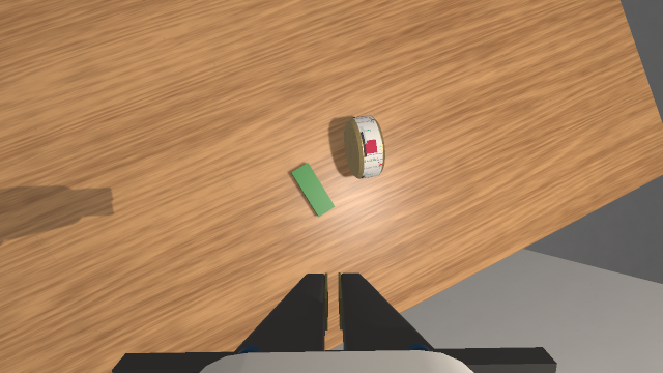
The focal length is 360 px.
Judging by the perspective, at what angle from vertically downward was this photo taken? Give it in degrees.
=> 10°
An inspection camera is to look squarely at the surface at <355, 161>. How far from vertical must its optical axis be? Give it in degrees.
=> 89°
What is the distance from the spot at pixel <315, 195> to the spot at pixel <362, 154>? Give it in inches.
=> 3.9 inches
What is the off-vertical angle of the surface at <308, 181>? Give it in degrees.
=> 90°
